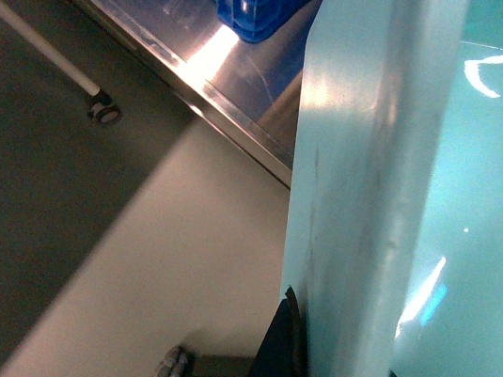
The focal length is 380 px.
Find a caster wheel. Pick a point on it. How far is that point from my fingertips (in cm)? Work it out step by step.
Where the fingertips would meet: pixel (310, 312), depth ≈ 10.0 cm
Caster wheel: pixel (104, 112), depth ≈ 93.5 cm
Forward = object depth - fingertip depth = 93.5 - 10.0 = 83.5 cm
Right of the fingertips ≈ -43.6 cm
Down from the fingertips ≈ -30.7 cm
Straight-line distance = sqrt(forward^2 + right^2 + down^2) = sqrt(83.5^2 + (-43.6)^2 + (-30.7)^2) = 99.1 cm
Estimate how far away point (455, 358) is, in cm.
15.9
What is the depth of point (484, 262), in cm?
15.9
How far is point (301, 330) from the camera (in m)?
0.083
